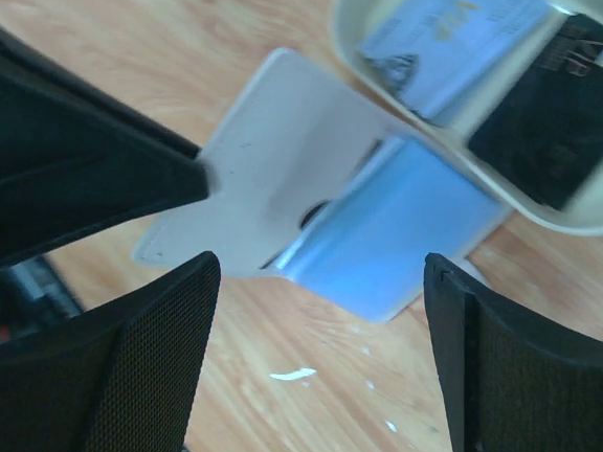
Which side of the black card seen at (594, 78) would I tap, right or left as seen in the image, to move it farther from the pale blue credit card seen at (471, 10)? left
To crop this photo so the black card seen at (594, 78) stays in but the pale blue credit card seen at (471, 10) is cut off, which side should I trim from, right or left? left
Would the pale blue credit card seen at (471, 10) have a smaller row number than the black card seen at (594, 78) in an image array where row 0 is the top? yes
